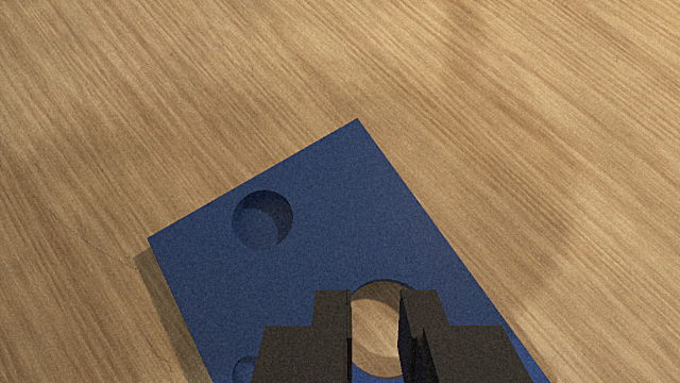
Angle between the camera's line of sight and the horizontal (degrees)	71
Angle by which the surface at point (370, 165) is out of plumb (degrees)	90
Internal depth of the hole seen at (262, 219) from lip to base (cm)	1
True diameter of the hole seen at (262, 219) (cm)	3
